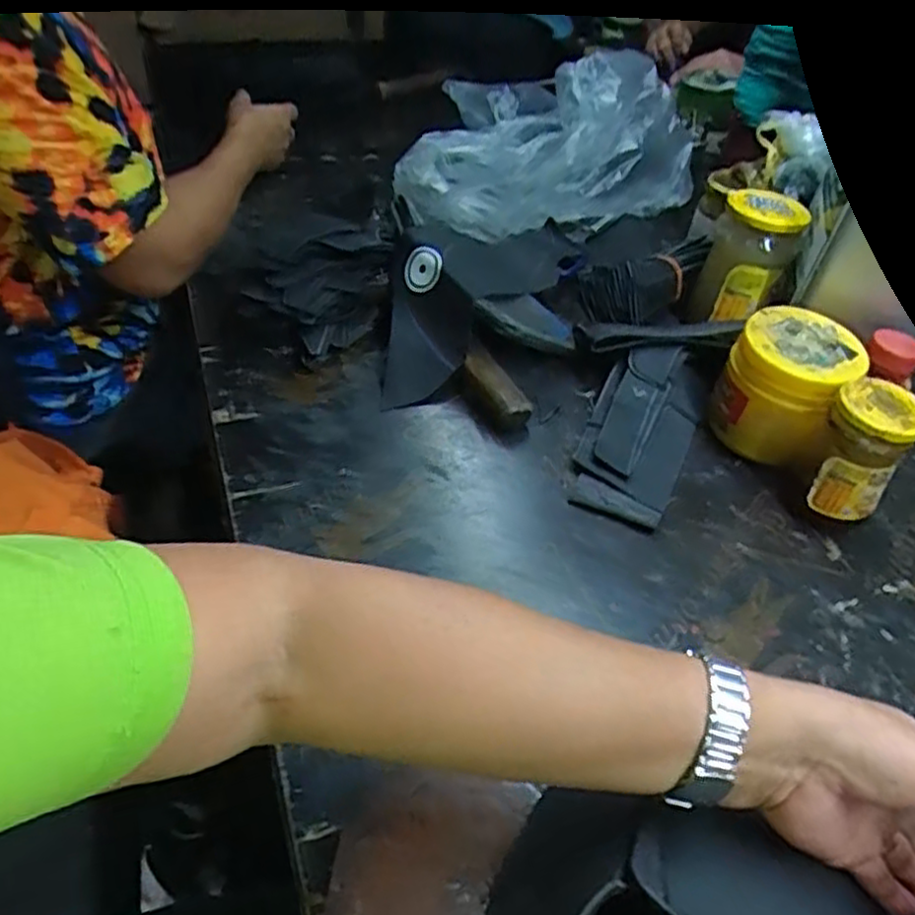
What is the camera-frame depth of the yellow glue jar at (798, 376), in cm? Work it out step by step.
Edge pixels: (824, 315), (743, 457)
True size across the view ≈ 13.0 cm
Size in the image = √((824 - 743)² + (457 - 315)²) = 163 px
Focal length ≈ 710 px
Distance = focal length · true size / size in the image = 710 · 13.0 / 163 = 56.6 cm
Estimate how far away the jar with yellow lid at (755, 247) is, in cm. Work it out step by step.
Edge pixels: (775, 192), (723, 321)
True size across the view ≈ 12.8 cm
Size in the image = √((775 - 723)² + (321 - 192)²) = 139 px
Distance = focal length · true size / size in the image = 710 · 12.8 / 139 = 65.4 cm
